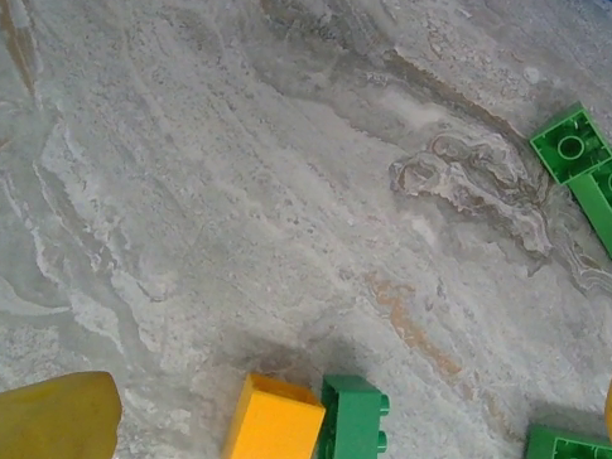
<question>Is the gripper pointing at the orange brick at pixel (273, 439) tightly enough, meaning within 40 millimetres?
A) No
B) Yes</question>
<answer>A</answer>
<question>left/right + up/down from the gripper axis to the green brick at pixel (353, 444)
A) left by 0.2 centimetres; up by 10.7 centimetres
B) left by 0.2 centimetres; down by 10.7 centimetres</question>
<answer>B</answer>
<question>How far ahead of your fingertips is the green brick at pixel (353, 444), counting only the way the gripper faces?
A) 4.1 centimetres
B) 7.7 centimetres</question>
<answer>B</answer>
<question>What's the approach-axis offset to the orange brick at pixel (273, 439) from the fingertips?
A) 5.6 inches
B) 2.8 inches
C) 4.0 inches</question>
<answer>B</answer>
